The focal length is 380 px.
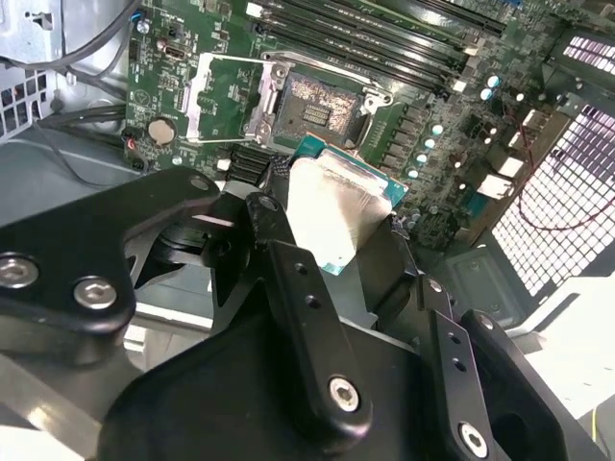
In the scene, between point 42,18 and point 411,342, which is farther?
point 42,18

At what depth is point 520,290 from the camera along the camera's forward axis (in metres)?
0.264

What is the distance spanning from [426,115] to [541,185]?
9.7 cm

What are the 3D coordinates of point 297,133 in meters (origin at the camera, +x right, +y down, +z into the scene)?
(-0.007, -0.076, 0.301)

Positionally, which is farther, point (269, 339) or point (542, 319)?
point (542, 319)

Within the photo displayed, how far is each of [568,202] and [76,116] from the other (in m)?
0.368

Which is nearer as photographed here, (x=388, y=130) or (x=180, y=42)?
(x=180, y=42)

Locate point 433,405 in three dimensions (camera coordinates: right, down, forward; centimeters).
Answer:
(2.4, 3.3, 7.1)

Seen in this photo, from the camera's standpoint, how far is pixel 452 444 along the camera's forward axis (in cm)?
6.2

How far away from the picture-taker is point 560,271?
23.5cm

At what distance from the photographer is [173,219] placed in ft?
0.299

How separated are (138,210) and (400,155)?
0.861ft

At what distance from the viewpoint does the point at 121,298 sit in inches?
2.44

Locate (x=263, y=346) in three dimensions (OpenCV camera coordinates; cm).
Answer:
(-0.8, 2.2, 7.2)

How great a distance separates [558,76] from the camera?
26.7 centimetres

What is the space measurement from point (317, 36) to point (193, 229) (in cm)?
21.2

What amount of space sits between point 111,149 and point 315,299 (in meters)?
0.314

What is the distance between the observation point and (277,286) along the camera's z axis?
8.0 cm

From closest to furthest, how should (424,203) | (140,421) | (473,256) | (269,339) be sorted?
(140,421), (269,339), (473,256), (424,203)

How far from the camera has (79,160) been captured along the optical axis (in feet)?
1.006

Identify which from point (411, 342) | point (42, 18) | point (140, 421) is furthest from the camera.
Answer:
point (42, 18)

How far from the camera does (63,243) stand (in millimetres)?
65

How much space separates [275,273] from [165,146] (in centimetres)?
26.6
